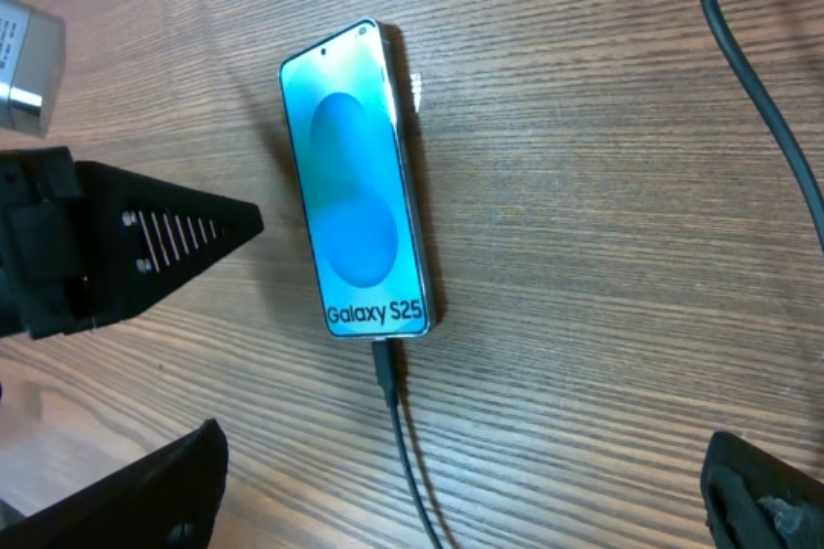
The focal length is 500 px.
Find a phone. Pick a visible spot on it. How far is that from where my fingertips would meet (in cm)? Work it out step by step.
Where the fingertips would meet: pixel (464, 455), depth ~ 9.5 cm
Phone: pixel (339, 93), depth ~ 23.4 cm
Ahead = object depth - fingertip depth = 23.4 - 9.5 = 13.9 cm
Right of the fingertips ~ -5.9 cm
Down from the fingertips ~ -12.0 cm
Distance = sqrt(ahead**2 + right**2 + down**2) = sqrt(13.9**2 + (-5.9)**2 + (-12.0)**2) = 19.3 cm
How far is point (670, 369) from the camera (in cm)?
18.7
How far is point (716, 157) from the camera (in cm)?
16.8
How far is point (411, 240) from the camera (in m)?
0.23
